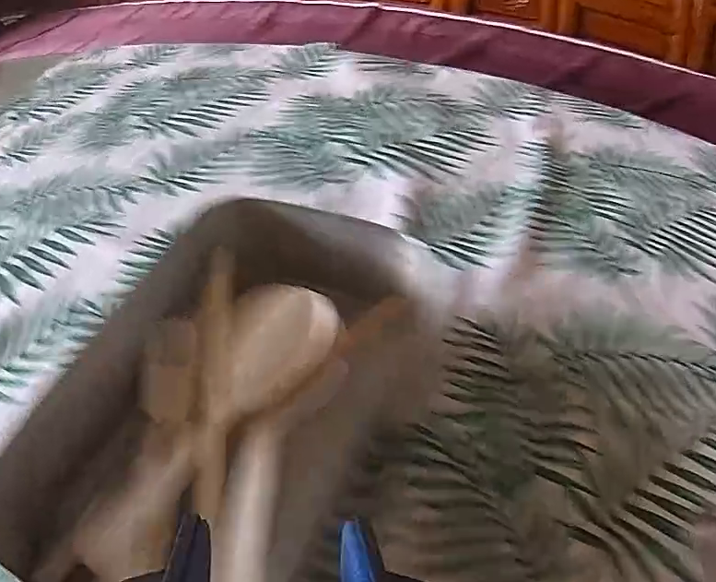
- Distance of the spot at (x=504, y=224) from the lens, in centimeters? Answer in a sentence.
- The range from the camera to the spot at (x=504, y=224) is 35.8 centimeters.
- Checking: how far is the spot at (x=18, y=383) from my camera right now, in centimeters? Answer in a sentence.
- From the lens, the spot at (x=18, y=383) is about 27.1 centimeters away.
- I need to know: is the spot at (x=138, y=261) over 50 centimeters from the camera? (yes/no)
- no
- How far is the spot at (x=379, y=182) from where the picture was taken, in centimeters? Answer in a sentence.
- The distance between the lens and the spot at (x=379, y=182) is 39.0 centimeters.
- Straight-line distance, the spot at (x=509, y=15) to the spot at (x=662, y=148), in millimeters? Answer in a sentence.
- The distance separating the spot at (x=509, y=15) and the spot at (x=662, y=148) is roughly 737 millimeters.
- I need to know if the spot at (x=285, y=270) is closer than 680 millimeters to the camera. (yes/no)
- yes
